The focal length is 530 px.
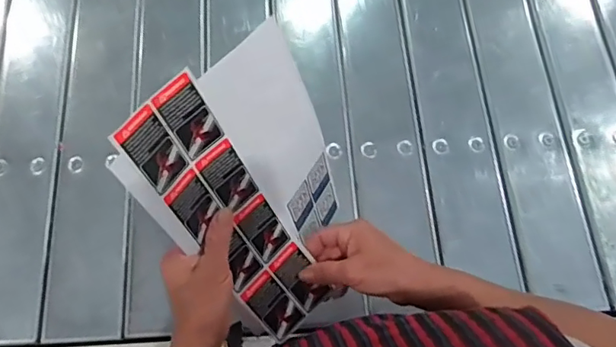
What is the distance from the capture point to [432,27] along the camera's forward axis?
81.0cm

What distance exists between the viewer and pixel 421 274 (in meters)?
0.461

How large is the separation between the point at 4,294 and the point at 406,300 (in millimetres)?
493

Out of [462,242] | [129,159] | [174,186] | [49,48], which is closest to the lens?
[129,159]

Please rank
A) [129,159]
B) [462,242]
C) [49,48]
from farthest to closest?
[49,48], [462,242], [129,159]

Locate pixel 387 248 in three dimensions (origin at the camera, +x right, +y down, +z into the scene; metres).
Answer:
(0.071, 0.067, 0.479)

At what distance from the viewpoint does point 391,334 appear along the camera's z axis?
0.347 meters

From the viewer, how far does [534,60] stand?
0.822 m

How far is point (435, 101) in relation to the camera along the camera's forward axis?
0.768 m

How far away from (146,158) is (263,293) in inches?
7.30

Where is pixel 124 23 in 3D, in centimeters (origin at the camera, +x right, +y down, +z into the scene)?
(-28.8, -23.5, 80.5)

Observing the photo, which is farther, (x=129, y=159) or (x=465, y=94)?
(x=465, y=94)

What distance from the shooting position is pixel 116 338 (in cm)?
63.4

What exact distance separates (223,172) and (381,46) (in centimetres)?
44.6

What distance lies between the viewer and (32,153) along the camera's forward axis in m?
0.705

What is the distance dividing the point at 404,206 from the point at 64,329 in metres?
0.462

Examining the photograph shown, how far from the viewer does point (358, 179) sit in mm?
716

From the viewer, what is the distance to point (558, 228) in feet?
2.338

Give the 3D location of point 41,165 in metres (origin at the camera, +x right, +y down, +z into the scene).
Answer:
(-0.362, -0.011, 0.696)

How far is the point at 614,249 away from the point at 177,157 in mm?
593

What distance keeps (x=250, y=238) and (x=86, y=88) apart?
0.445 metres

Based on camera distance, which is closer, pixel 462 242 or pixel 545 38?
pixel 462 242

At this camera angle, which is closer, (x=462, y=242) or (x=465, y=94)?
(x=462, y=242)
